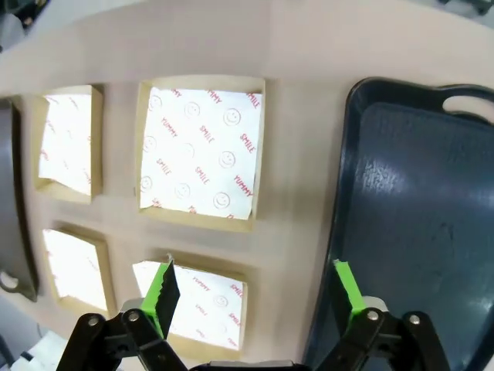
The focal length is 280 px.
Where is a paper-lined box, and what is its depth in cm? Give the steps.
Pixel: (199, 135)
Edges: (196, 226), (201, 76)
Span in pixels = sqrt((201 - 196)^2 + (226 - 76)^2) = 150 px
Real span: about 15.9 cm
Distance from the camera = focal length * real span / span in pixels = 280 * 15.9 / 150 = 29.7 cm
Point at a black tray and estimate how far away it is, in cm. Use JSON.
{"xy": [16, 255], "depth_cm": 41.6}
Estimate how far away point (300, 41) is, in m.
0.241
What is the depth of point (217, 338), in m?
0.335
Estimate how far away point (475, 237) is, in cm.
23.6
